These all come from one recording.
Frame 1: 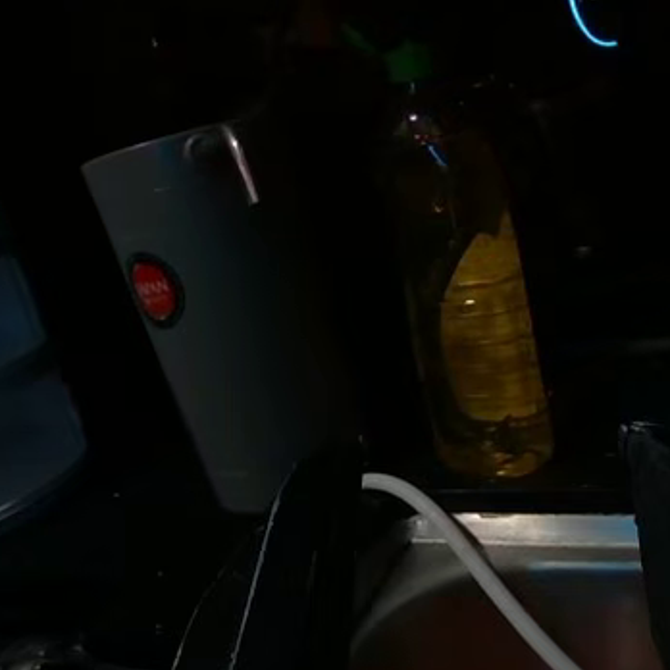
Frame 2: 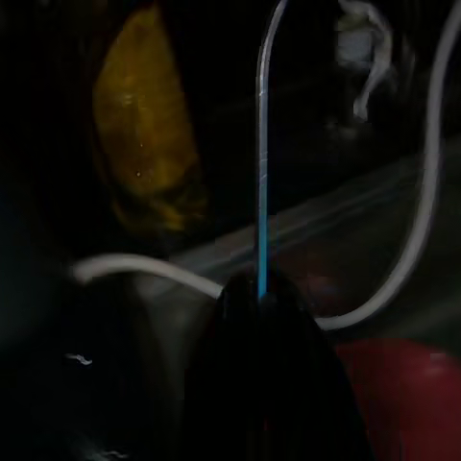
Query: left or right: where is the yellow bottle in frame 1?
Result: Right.
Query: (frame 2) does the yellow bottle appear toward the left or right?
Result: Left.
